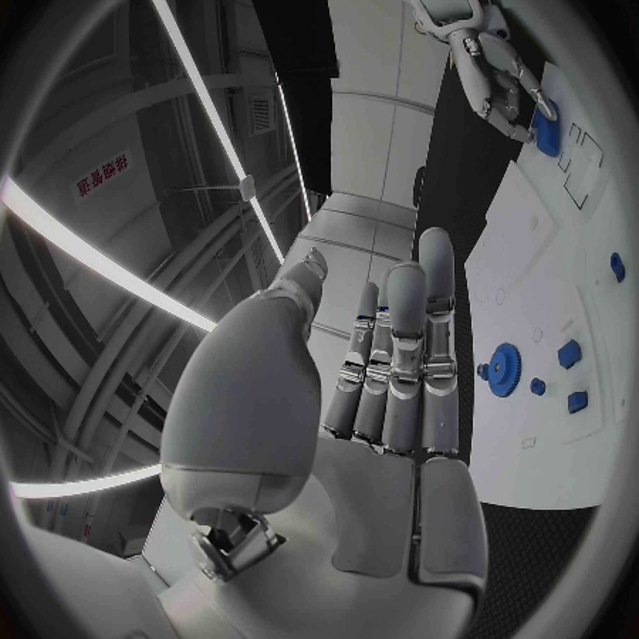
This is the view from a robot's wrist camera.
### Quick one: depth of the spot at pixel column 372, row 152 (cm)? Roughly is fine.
165

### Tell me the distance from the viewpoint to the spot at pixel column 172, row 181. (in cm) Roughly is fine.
174

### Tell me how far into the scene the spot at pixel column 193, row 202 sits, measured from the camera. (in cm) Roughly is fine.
203

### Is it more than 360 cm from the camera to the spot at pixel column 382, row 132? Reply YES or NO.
NO

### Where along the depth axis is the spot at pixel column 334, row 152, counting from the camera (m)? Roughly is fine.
1.78

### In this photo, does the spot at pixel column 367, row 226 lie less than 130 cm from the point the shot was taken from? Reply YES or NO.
NO

